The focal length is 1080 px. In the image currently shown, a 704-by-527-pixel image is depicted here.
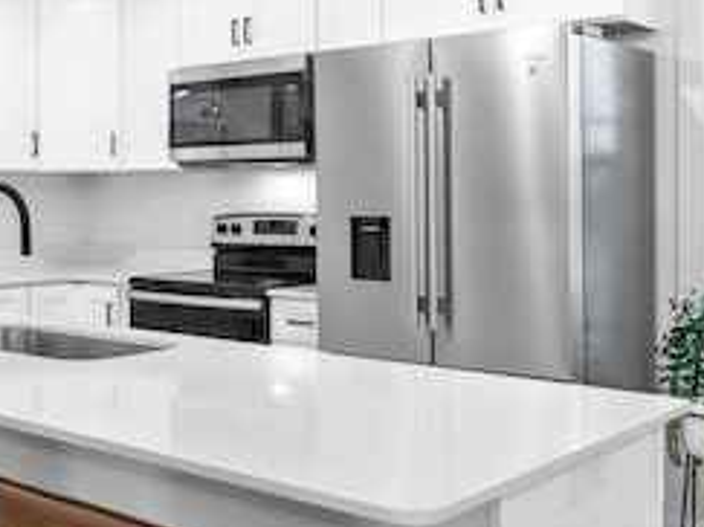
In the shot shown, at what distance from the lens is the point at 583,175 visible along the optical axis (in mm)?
3509

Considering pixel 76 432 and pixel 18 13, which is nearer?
pixel 76 432

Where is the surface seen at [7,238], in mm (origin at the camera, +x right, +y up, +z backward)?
(-1757, 121, -5322)

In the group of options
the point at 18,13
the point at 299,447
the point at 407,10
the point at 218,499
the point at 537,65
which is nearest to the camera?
the point at 299,447

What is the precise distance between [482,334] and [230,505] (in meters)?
1.86

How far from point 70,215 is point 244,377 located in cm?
375

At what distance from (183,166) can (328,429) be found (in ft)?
11.0

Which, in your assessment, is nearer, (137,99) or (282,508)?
(282,508)

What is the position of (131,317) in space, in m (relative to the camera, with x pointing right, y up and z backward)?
(-0.98, -0.24, -4.74)

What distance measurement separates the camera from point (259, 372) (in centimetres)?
222

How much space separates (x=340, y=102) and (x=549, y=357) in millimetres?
1149

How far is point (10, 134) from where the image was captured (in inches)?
190

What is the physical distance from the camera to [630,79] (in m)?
3.78

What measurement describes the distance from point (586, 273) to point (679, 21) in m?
1.03

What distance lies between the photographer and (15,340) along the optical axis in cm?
276

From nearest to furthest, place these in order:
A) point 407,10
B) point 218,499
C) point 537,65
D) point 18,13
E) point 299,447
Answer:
point 299,447 → point 218,499 → point 537,65 → point 407,10 → point 18,13

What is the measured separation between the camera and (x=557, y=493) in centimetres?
175

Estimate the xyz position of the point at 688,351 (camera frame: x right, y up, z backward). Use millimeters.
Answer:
(1014, -265, -3612)

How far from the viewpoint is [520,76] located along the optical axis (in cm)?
352

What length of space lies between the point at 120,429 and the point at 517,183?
2.13 metres

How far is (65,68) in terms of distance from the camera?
197 inches

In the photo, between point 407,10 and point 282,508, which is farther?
point 407,10

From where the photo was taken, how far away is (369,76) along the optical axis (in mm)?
3837
